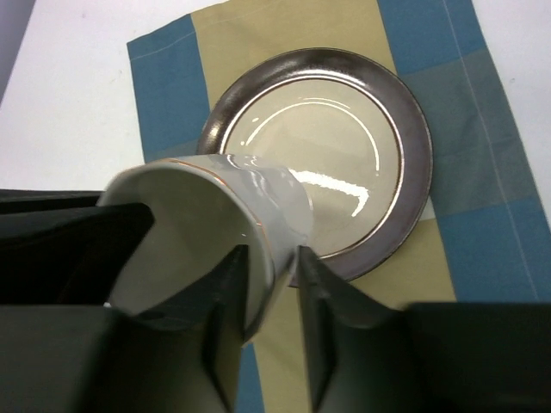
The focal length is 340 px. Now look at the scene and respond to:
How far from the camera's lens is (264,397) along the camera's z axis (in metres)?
0.33

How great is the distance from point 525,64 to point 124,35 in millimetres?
441

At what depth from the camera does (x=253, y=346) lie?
0.34 meters

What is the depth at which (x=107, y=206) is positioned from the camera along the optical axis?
0.450 ft

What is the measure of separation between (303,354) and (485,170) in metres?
0.23

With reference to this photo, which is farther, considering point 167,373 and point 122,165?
point 122,165

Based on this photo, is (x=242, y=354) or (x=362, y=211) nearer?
(x=362, y=211)

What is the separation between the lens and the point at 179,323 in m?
0.07

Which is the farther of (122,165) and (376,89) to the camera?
(122,165)

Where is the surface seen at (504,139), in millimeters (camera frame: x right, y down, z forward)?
(200, -56, 288)

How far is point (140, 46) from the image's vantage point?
41.5cm

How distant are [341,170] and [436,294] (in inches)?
5.42

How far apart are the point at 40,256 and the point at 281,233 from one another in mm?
82

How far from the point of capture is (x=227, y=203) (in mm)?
183

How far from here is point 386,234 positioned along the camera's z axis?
11.41 inches

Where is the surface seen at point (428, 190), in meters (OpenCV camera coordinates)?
(0.128, -0.012, 0.277)

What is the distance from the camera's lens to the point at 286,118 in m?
0.34
